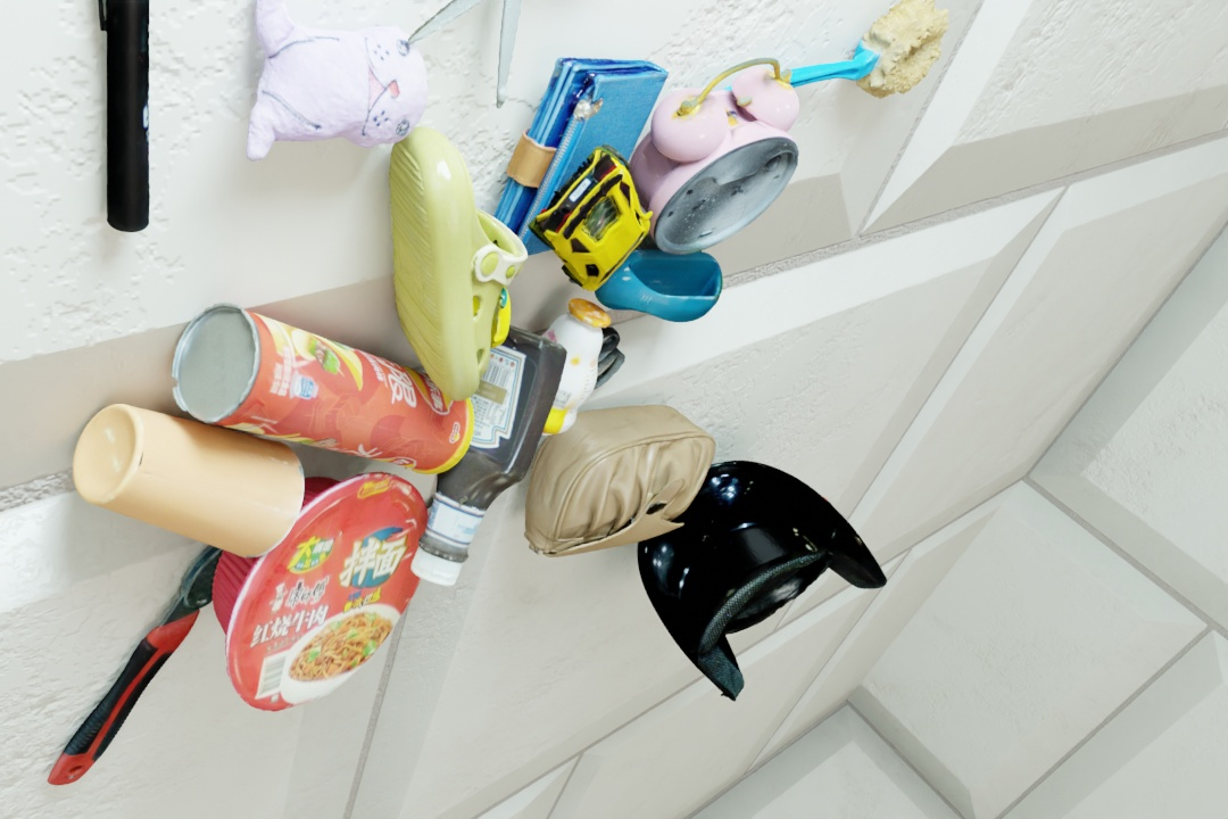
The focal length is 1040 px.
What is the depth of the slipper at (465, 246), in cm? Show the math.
Opposite edges: (441, 133), (453, 400)
True span across the line of sight ≈ 16.4 cm
Span in the image = sqrt((453 - 441)^2 + (400 - 133)^2) = 267 px
Depth = focal length * true span / span in the image = 1040 * 16.4 / 267 = 63.9 cm
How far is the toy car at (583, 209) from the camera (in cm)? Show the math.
Opposite edges: (625, 159), (546, 245)
True span across the line of sight ≈ 7.7 cm
Span in the image = sqrt((625 - 546)^2 + (245 - 159)^2) = 117 px
Depth = focal length * true span / span in the image = 1040 * 7.7 / 117 = 68.4 cm
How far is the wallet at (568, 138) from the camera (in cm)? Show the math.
Opposite edges: (625, 60), (530, 253)
True span across the line of sight ≈ 14.1 cm
Span in the image = sqrt((625 - 530)^2 + (253 - 60)^2) = 215 px
Depth = focal length * true span / span in the image = 1040 * 14.1 / 215 = 68.2 cm
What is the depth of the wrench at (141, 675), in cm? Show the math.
Opposite edges: (222, 552), (60, 785)
True span across the line of sight ≈ 21.3 cm
Span in the image = sqrt((222 - 60)^2 + (785 - 552)^2) = 284 px
Depth = focal length * true span / span in the image = 1040 * 21.3 / 284 = 78.0 cm
